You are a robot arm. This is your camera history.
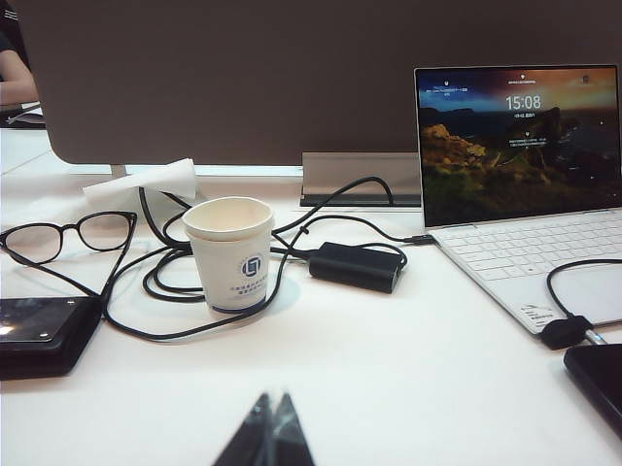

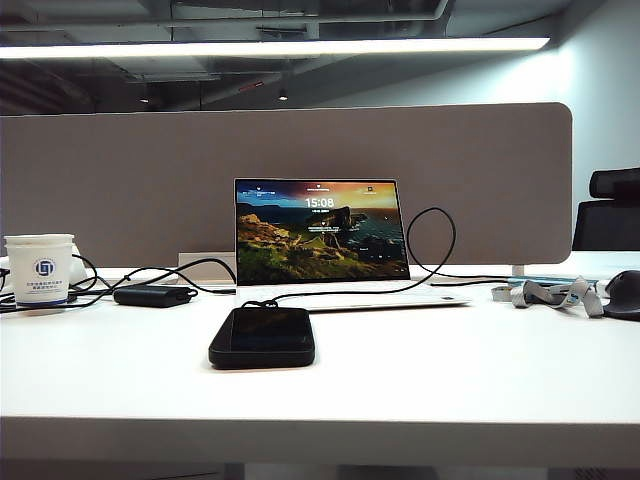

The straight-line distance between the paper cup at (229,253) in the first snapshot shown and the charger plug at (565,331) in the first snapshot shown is 0.279m.
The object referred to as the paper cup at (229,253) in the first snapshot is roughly 0.100m long.
